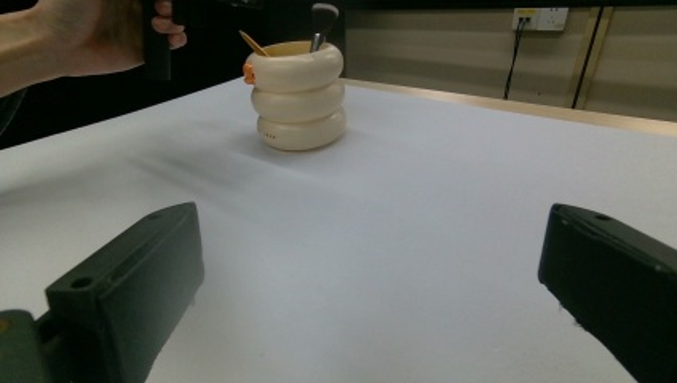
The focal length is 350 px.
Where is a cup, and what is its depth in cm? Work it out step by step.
Position in the image: (299, 90)
Endpoints: (251, 98), (343, 93)
Span in the image = sqrt((343 - 251)**2 + (98 - 93)**2) = 92 px
Actual span ~ 9.7 cm
Depth = focal length * actual span / span in the image = 350 * 9.7 / 92 = 36.9 cm
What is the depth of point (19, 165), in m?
0.412
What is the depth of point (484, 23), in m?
1.342
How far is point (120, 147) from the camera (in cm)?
43.3
